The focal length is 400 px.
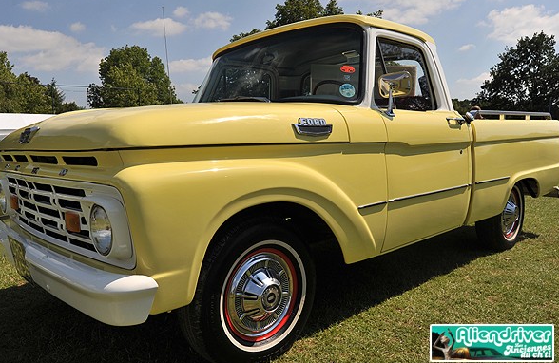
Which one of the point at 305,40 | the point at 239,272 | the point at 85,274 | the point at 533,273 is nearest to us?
the point at 85,274

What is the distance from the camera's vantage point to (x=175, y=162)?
1.81m

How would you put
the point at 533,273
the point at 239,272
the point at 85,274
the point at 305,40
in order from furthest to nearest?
the point at 533,273, the point at 305,40, the point at 239,272, the point at 85,274

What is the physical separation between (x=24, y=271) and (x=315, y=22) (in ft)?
8.20

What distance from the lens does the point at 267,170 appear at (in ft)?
6.77

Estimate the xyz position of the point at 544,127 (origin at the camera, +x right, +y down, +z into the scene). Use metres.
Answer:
(2.91, -0.59, 4.50)

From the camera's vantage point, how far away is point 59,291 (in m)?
1.91

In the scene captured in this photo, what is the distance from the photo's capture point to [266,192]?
2.08 meters

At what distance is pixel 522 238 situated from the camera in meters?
5.01

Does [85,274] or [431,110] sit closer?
[85,274]

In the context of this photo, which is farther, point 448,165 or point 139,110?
point 448,165

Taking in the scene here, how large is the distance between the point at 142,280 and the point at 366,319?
1737 millimetres

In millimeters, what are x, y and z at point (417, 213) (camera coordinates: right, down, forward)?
(1010, 232, 2972)

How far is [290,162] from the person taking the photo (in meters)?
2.20

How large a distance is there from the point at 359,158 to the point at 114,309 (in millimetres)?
1623

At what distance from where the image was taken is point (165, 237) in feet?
5.68

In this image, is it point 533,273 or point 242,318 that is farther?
point 533,273

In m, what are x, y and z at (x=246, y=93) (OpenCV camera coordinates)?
(-0.26, -0.68, 3.15)

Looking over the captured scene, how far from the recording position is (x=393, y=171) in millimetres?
2768

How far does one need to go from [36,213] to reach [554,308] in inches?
140

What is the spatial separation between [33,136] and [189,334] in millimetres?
1376

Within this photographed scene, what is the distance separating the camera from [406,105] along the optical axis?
10.5ft

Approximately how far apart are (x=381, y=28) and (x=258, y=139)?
1.55 meters
